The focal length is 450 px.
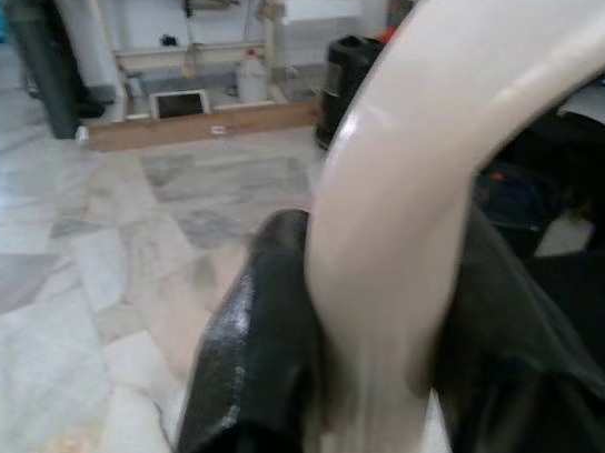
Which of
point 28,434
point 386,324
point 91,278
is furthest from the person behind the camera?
point 91,278

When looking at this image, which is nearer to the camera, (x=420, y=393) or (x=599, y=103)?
(x=420, y=393)

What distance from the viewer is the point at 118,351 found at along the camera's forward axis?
3.266 feet

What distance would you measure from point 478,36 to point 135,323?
1103 millimetres

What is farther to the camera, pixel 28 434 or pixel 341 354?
pixel 28 434

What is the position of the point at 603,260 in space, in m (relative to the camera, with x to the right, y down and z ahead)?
(0.595, 0.067, 0.877)

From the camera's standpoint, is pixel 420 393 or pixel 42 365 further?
pixel 42 365

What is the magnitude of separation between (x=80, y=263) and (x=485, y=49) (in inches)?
52.30

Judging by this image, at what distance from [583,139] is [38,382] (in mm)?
1229

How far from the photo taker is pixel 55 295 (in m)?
1.138

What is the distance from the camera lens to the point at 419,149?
8.1cm

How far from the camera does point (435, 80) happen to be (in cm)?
7.8

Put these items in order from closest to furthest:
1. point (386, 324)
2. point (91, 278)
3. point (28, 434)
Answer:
point (386, 324) < point (28, 434) < point (91, 278)

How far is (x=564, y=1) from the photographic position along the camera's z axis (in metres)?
0.065

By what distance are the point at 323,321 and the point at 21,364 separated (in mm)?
1129

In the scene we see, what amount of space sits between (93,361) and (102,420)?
0.147 meters

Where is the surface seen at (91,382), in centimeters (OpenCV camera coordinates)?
(-43.6, 32.4, 93.7)

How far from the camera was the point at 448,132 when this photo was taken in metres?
0.079

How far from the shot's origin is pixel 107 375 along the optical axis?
0.948 metres

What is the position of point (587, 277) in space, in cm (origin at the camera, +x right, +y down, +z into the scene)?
(54.2, 9.6, 84.2)

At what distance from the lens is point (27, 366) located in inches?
38.14

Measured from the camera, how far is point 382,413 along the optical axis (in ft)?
0.248

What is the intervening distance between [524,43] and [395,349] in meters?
0.051
